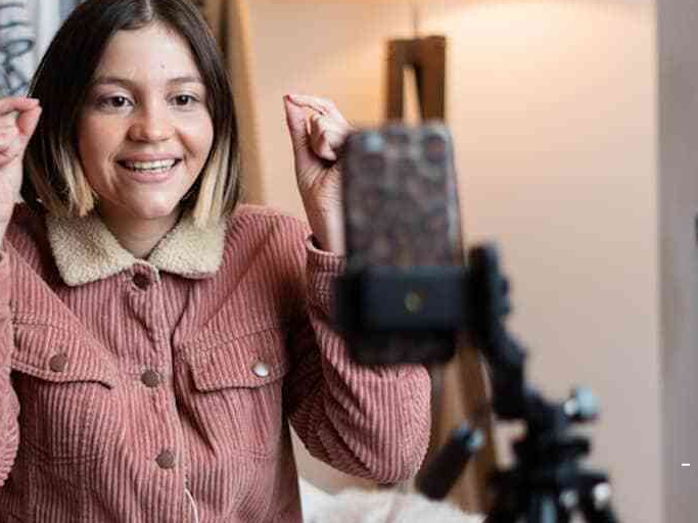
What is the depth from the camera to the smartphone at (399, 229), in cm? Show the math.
Edge pixels: (404, 122), (397, 365)
Real size across the view ≈ 10.9 cm
Size in the image = √((404 - 397)² + (365 - 122)²) = 243 px
Focal length ≈ 1430 px
Distance = focal length × real size / size in the image = 1430 × 10.9 / 243 = 64.1 cm
